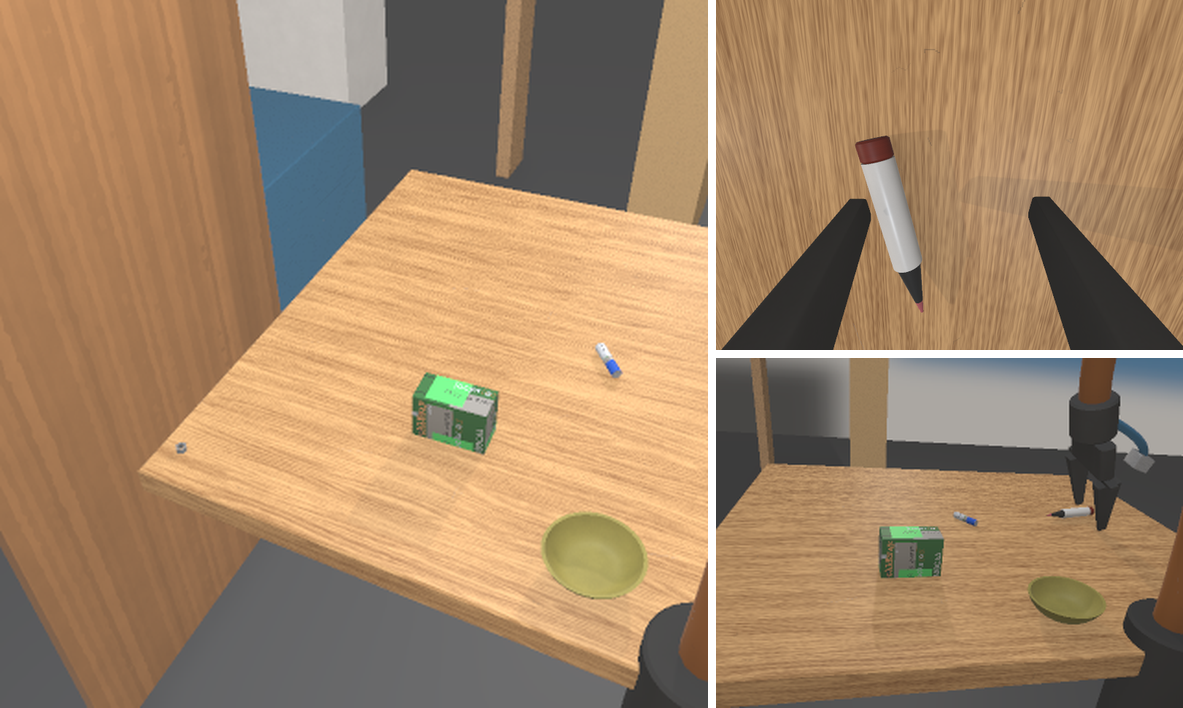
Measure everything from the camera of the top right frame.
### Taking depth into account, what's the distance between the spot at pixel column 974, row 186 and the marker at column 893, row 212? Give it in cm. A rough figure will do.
Roughly 4cm in a straight line.

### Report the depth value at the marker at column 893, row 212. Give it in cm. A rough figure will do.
Estimated at 10cm.

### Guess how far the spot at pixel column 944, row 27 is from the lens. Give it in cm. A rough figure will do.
The camera is 9cm from the spot at pixel column 944, row 27.

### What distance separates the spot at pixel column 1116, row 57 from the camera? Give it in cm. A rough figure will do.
8cm or so.

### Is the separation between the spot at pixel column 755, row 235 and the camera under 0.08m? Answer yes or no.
No.

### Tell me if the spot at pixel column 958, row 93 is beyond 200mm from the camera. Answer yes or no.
No.

